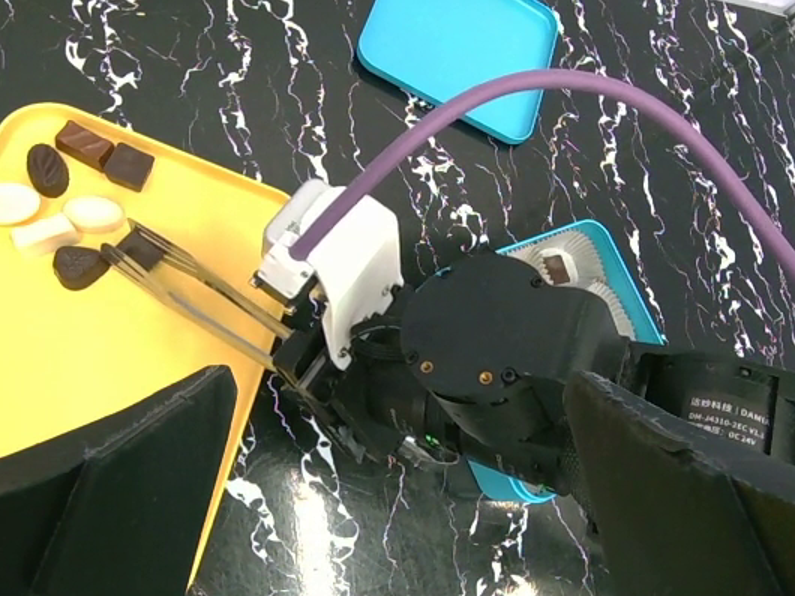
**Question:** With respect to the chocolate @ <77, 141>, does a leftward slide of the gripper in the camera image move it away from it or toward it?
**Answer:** Toward it.

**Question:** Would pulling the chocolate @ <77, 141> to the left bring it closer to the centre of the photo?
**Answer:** No.

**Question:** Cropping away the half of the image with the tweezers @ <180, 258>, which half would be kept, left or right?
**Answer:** Right.

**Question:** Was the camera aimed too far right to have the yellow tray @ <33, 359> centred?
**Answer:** Yes.

